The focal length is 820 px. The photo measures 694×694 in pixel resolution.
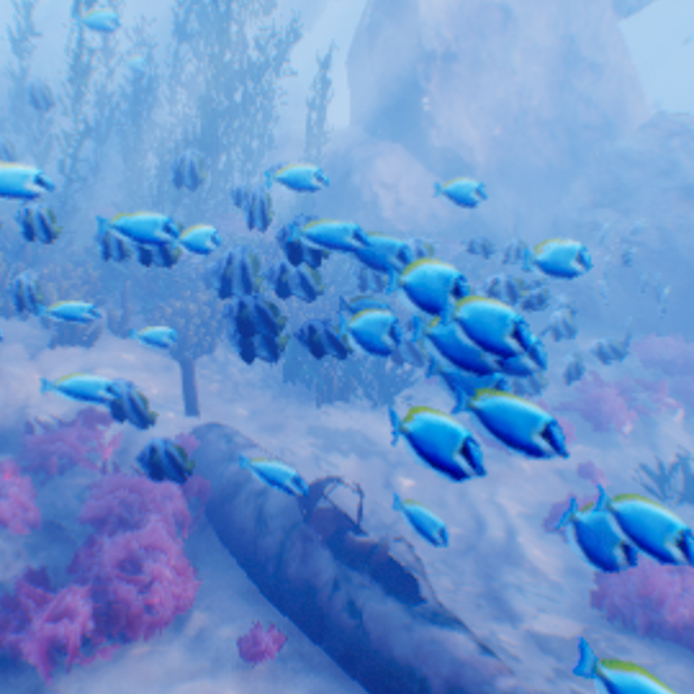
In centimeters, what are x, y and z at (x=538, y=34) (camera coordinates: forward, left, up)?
(2390, -551, 919)

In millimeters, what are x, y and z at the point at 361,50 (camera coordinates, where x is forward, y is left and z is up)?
(26072, -380, 9659)

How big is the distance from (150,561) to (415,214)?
1517cm

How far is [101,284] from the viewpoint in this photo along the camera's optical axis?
14922mm

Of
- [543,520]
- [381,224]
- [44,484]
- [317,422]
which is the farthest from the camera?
[381,224]

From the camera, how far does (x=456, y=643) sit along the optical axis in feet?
23.3

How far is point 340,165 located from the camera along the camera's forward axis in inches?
864

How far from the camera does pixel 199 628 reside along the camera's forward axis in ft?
26.5

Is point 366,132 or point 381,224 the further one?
point 366,132

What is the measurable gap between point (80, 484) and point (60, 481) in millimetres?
273

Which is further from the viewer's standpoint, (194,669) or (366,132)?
(366,132)

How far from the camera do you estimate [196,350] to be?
46.9ft

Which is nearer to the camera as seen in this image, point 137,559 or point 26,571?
point 26,571

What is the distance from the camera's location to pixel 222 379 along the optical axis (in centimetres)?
1421

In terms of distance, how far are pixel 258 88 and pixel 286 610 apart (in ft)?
42.9

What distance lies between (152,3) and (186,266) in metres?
30.2

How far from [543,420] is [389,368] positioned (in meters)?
10.6

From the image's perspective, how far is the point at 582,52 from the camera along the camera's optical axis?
2436 centimetres

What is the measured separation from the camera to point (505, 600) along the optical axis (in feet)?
31.7

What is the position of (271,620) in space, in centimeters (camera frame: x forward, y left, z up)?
(837, 79, -270)

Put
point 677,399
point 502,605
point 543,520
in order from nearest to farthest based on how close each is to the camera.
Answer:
point 502,605 < point 543,520 < point 677,399

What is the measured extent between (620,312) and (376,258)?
12.5 metres

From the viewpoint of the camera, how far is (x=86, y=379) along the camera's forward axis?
7.12m
